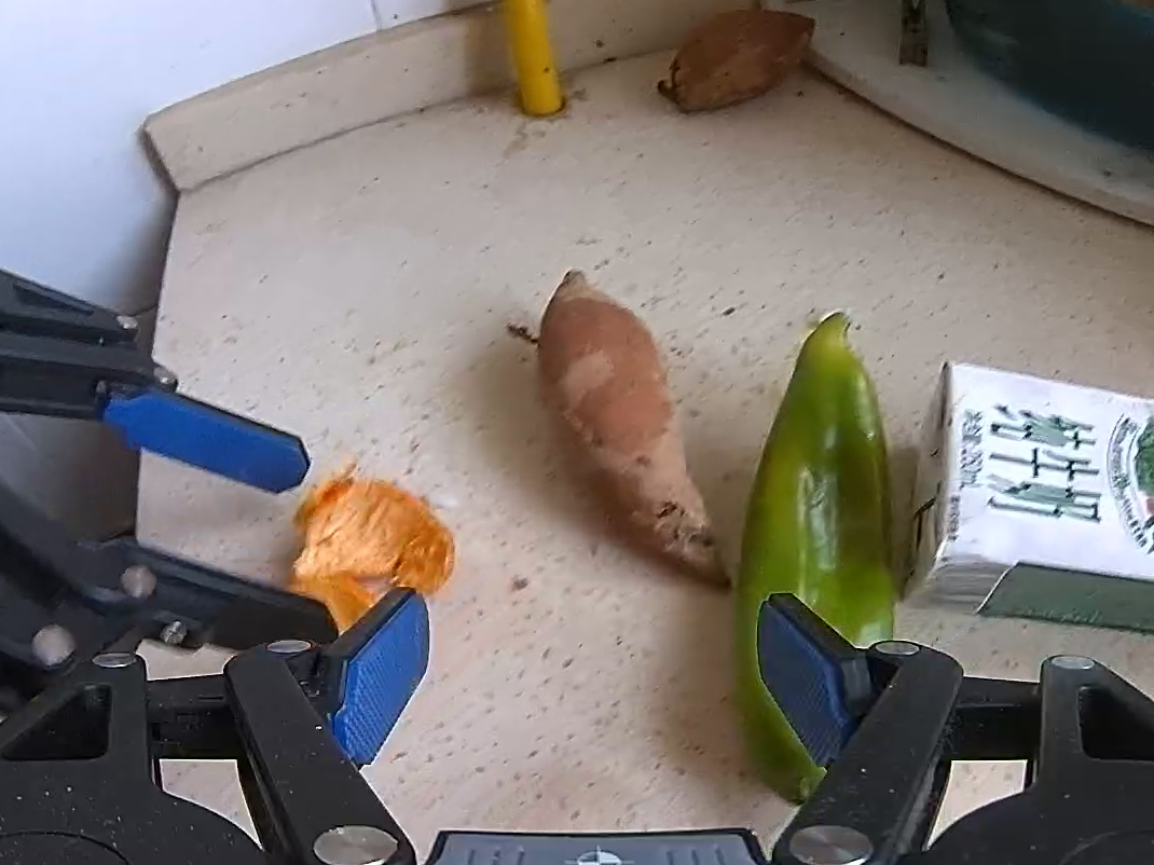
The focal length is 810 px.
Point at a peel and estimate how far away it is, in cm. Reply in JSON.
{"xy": [374, 536], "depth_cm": 17.6}
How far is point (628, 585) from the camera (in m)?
0.19
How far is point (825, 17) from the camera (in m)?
0.34
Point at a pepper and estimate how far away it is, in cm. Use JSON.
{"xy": [810, 512], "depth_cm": 17.5}
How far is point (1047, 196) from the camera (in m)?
0.28
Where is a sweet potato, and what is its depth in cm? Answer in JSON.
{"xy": [620, 426], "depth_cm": 18.8}
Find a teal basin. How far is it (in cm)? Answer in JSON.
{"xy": [1117, 28], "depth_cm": 22.7}
